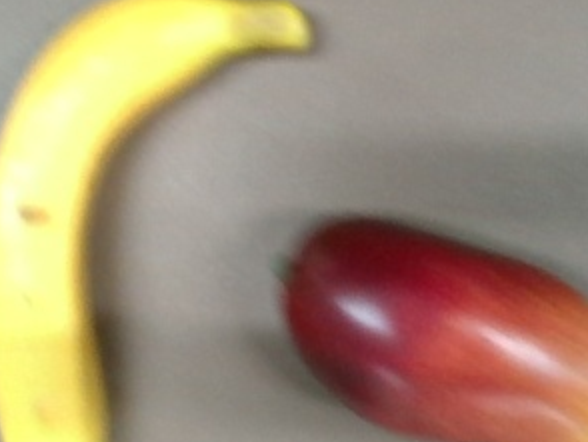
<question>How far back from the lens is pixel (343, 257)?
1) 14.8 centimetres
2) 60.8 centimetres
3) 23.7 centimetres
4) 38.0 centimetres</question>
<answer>3) 23.7 centimetres</answer>
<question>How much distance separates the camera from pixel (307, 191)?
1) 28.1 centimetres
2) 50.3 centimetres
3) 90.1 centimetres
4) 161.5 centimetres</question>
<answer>1) 28.1 centimetres</answer>
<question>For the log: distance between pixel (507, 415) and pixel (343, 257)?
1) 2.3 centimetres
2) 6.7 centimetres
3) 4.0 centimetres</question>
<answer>2) 6.7 centimetres</answer>
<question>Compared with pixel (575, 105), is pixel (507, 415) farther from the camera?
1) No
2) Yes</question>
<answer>1) No</answer>
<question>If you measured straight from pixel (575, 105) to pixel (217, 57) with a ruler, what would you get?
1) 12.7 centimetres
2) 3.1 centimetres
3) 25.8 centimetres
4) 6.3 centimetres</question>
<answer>1) 12.7 centimetres</answer>
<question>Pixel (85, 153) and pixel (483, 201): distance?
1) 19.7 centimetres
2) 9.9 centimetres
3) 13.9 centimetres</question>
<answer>3) 13.9 centimetres</answer>
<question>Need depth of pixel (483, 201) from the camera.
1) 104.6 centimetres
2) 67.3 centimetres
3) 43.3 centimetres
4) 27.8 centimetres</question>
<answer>4) 27.8 centimetres</answer>
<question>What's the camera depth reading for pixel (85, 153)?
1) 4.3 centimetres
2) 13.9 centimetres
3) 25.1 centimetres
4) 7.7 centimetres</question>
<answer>3) 25.1 centimetres</answer>
